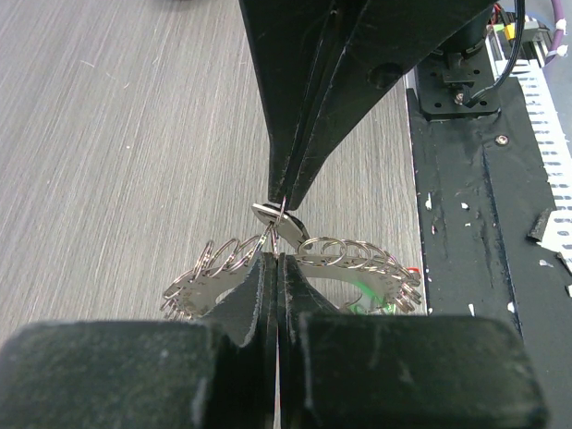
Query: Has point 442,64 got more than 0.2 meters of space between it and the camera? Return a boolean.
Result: true
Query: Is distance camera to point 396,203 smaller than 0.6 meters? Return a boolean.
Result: true
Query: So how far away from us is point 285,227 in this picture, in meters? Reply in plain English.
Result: Its depth is about 0.159 meters.
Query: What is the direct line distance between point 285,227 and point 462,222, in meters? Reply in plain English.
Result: ~0.196 meters
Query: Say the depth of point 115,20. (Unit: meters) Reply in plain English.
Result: Around 0.492 meters.
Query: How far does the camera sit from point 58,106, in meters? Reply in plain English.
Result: It's about 0.430 meters away.
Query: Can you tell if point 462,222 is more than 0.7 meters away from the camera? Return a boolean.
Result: false
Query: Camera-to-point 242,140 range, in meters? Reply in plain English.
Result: That's 0.365 meters.
